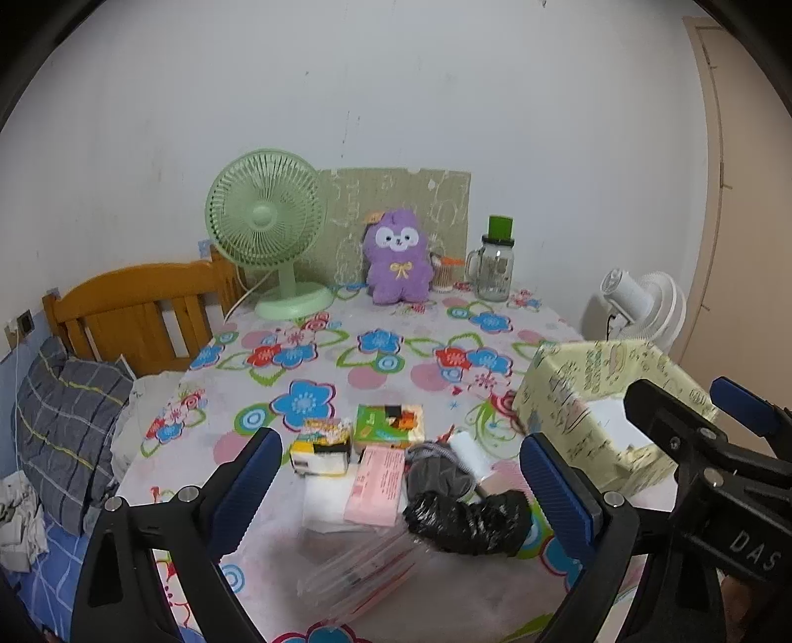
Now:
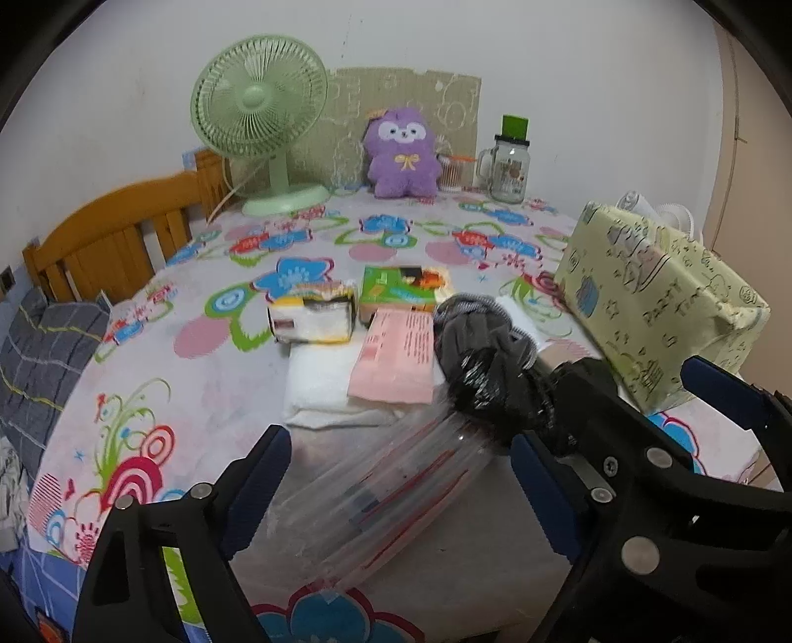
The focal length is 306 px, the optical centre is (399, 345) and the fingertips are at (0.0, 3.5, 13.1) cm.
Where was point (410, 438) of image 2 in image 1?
[380, 544]
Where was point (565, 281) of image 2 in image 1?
[519, 409]
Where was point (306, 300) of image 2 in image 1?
[315, 445]
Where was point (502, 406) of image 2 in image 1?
[435, 531]
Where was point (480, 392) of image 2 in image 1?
[422, 523]
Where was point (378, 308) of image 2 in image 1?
[367, 445]
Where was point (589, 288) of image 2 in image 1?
[535, 419]
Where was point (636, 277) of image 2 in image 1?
[564, 422]
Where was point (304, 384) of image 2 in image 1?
[315, 507]
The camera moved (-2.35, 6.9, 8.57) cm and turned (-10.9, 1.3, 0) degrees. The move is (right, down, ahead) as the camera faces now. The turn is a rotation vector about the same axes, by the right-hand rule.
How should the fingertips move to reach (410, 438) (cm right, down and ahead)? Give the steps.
In image 1: (380, 544)
Lens distortion: too large to triangulate
Depth ≈ 14.9 cm
Right of the camera = (x - centre x) · depth / focal length = (410 - 399) · 14.9 / 306 = 0.5 cm
Down from the camera = (y - centre y) · depth / focal length = (438 - 345) · 14.9 / 306 = 4.5 cm
From the fingertips = (right, down, depth) - fingertips = (0.5, 4.5, 14.9) - (0.0, 3.5, 13.1) = (0.5, 1.0, 1.8) cm
Between the fingers? maybe
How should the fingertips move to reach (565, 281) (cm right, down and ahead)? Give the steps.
In image 1: (519, 409)
Lens distortion: too large to triangulate
Depth ≈ 25.0 cm
Right of the camera ≈ 15.4 cm
Down from the camera ≈ -6.0 cm
From the fingertips = (right, down, depth) - fingertips = (15.4, -6.0, 25.0) - (0.0, 3.5, 13.1) = (15.4, -9.5, 11.9) cm
Between the fingers? no
